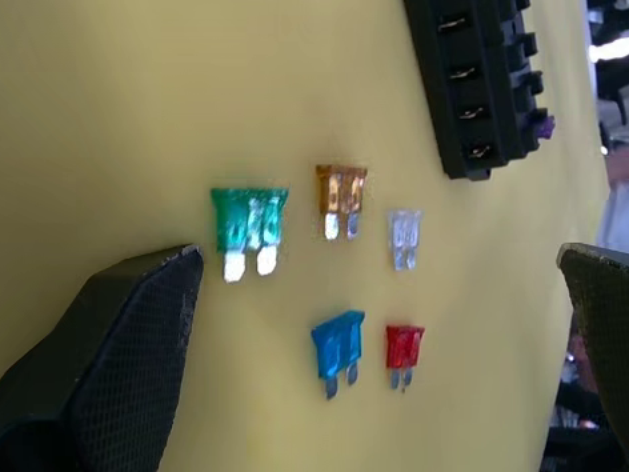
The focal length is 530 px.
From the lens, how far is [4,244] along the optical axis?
0.246ft

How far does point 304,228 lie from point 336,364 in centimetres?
3.4

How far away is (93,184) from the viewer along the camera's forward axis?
0.284ft

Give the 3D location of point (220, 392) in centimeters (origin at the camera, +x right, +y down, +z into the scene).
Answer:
(-1.8, 3.0, 10.4)

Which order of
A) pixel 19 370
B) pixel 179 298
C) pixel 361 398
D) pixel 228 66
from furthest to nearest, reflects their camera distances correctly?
pixel 361 398 > pixel 228 66 > pixel 179 298 > pixel 19 370

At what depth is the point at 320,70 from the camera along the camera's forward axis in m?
0.140

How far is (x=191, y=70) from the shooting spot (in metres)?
0.103

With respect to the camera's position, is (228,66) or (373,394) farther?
(373,394)

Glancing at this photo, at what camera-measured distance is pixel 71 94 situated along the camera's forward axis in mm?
83

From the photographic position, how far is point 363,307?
5.90 inches

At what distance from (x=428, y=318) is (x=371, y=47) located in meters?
0.094

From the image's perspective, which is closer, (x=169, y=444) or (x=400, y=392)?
(x=169, y=444)

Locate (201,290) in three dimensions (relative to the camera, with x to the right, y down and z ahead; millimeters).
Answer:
(-22, 10, 103)

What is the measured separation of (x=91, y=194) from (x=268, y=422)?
0.061 meters

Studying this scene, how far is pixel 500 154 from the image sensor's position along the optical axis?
0.194 m

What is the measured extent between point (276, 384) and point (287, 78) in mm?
72

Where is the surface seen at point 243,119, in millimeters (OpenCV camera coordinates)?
(-16, -26, 115)

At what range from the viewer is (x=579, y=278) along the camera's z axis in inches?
3.65

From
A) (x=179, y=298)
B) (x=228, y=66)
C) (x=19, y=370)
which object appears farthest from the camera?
(x=228, y=66)

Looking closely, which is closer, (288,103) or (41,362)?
(41,362)

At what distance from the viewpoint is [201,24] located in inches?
4.15
